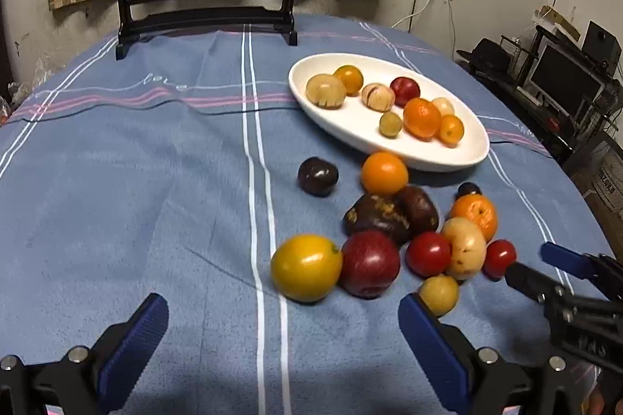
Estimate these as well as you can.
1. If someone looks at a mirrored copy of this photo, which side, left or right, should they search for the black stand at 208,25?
right
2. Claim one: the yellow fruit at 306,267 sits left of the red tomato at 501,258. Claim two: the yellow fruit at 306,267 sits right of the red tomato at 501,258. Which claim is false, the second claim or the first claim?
the second claim
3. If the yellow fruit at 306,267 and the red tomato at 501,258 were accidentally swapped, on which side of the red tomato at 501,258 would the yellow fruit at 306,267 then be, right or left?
right
